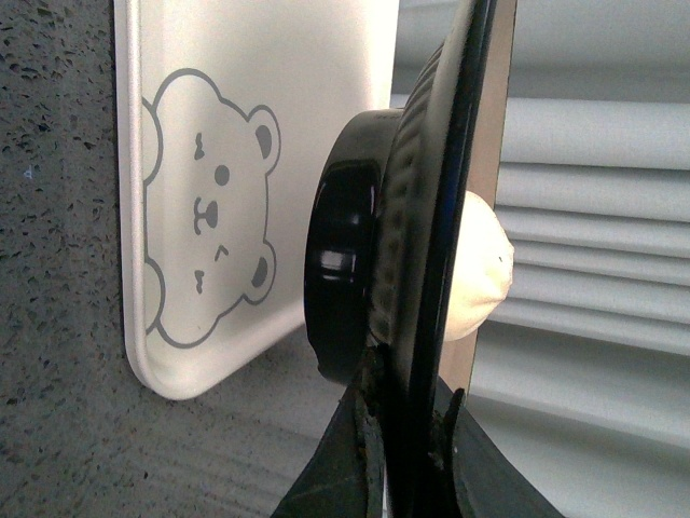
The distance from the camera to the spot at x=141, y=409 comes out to 0.165m.
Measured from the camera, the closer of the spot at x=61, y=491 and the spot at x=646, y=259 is the spot at x=61, y=491.
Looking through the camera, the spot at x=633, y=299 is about 0.351m away.
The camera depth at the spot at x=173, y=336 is 0.168m.
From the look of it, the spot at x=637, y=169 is 0.332m from the camera.
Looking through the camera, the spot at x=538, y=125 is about 0.352m away.
